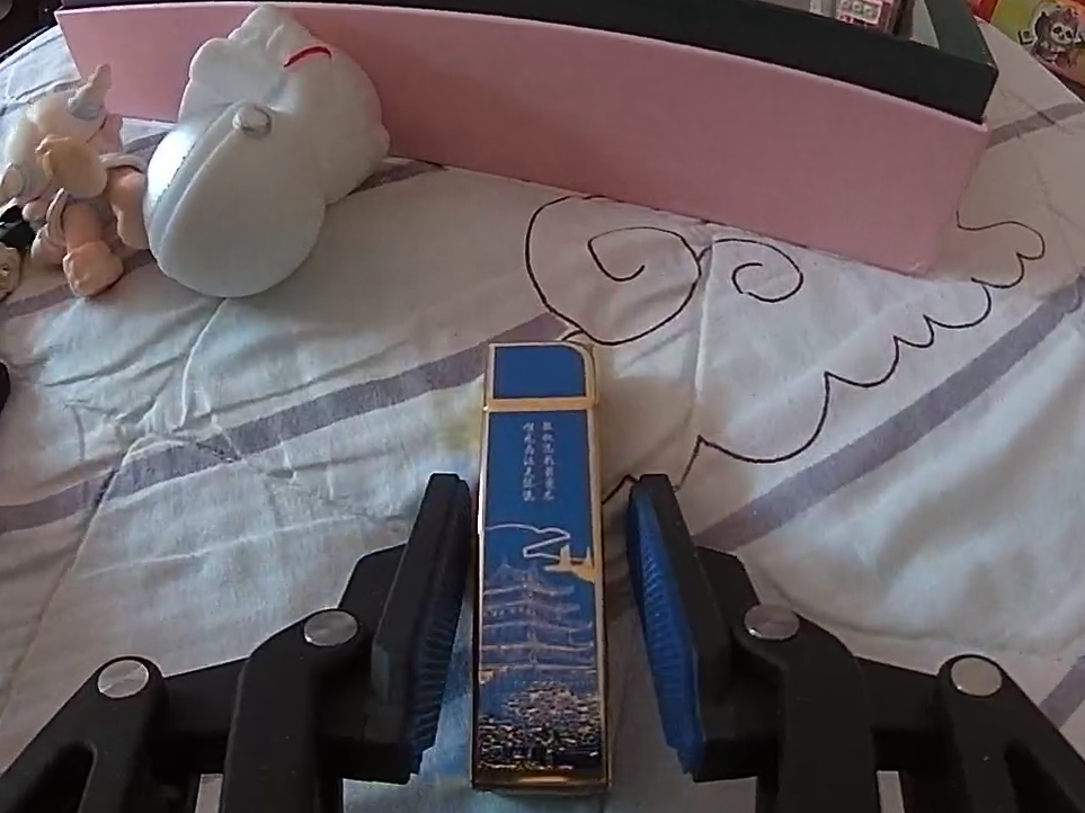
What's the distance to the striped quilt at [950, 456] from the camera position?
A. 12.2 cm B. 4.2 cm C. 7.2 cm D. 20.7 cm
A.
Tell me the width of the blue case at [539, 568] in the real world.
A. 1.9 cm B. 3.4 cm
A.
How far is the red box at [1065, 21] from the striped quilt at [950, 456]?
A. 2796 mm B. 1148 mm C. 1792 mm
B.
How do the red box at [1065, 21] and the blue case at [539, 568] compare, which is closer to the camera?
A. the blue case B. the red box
A.
